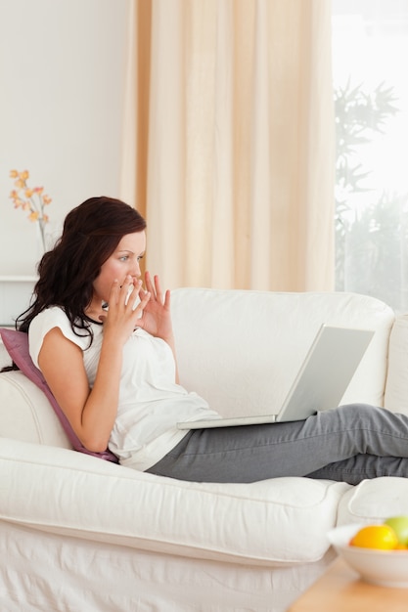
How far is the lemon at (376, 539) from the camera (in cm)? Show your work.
Opposite edges: (349, 543), (398, 543)
True size ≈ 8.5 cm
Size in pixels = 398 − 349 = 49 px
Focal length ≈ 1440 px
Distance = focal length × true size ÷ size in pixels = 1440 × 8.5 ÷ 49 = 249.8 cm
